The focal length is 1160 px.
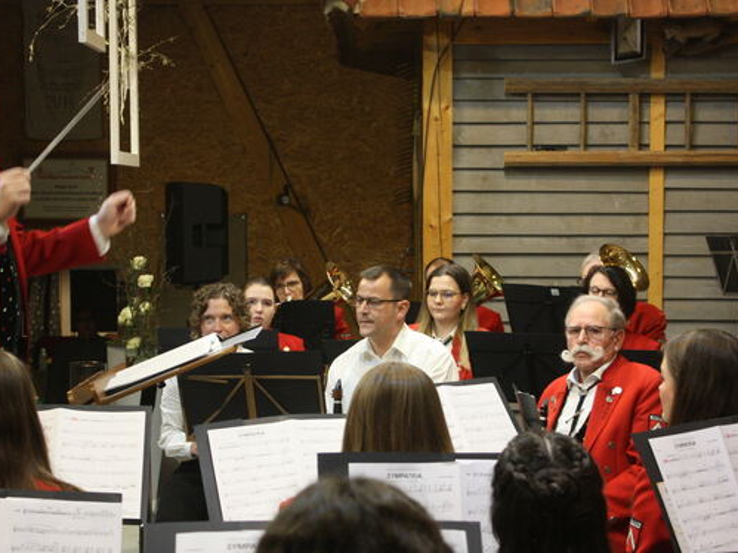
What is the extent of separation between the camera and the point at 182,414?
16.5ft

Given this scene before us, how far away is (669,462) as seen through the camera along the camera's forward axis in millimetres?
2837

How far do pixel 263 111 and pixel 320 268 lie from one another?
157cm

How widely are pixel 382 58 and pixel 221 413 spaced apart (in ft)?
17.4

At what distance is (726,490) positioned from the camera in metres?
2.88

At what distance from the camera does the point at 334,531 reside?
123 centimetres

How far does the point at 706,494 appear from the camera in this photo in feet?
9.36

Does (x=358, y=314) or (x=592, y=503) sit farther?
(x=358, y=314)

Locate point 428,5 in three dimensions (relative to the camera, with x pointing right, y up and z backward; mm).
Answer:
(376, 1725, -7405)

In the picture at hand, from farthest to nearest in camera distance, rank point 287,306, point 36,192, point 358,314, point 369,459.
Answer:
point 36,192 > point 287,306 > point 358,314 > point 369,459

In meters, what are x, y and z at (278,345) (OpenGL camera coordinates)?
(-0.42, -0.32, -5.36)

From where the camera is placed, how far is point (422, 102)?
7.91m

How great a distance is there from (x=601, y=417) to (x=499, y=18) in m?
4.22

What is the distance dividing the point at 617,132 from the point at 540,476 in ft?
19.8

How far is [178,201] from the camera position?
26.7 ft

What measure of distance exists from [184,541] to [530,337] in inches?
114

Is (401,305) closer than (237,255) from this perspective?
Yes

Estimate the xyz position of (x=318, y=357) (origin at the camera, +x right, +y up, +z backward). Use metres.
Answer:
(-0.19, -0.31, -4.48)

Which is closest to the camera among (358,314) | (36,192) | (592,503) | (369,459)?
(592,503)

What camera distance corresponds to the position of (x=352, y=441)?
2.93 metres

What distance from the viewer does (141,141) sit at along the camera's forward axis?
10.8 m

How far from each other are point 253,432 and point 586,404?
153cm

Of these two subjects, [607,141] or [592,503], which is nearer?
[592,503]
